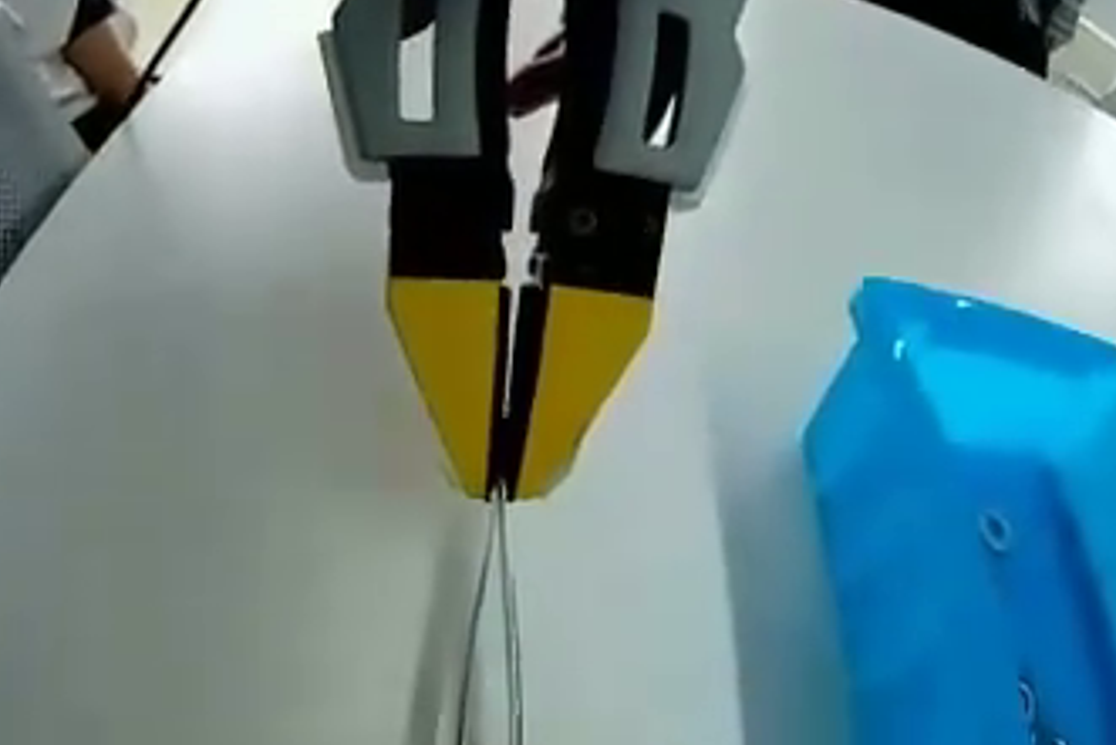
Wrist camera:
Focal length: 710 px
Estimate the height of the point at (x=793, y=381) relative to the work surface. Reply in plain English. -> Its height is 0.0 inches.
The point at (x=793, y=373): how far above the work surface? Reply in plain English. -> Its height is 0.0 inches.
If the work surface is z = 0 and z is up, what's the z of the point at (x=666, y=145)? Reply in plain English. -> It's 3.1 inches up.
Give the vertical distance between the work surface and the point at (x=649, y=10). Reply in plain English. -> It's 4.0 inches up.
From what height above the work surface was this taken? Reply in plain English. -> The camera is at 5.5 inches.
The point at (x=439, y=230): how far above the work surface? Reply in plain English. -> Its height is 2.5 inches.
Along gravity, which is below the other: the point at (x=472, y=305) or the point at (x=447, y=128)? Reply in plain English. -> It's the point at (x=472, y=305).
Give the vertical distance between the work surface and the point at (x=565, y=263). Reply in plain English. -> It's 2.4 inches up.
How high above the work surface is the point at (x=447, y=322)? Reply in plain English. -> Its height is 2.0 inches.
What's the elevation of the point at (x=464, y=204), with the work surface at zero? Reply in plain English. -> It's 2.7 inches up.
